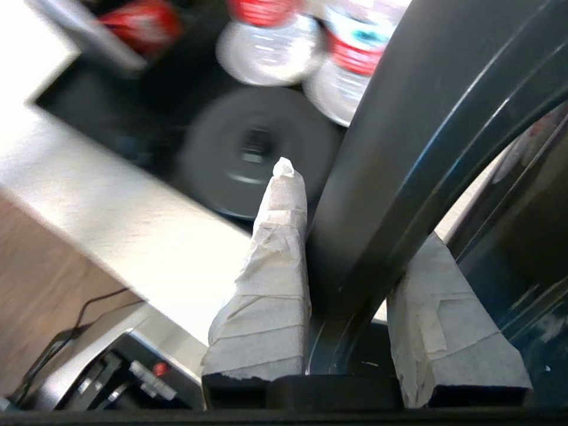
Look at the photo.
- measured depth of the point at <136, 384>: 0.882 meters
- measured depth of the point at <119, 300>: 1.099 meters
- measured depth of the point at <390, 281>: 0.086 meters
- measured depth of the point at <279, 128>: 0.368 meters
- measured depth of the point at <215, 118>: 0.384 meters
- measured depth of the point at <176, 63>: 0.382 meters
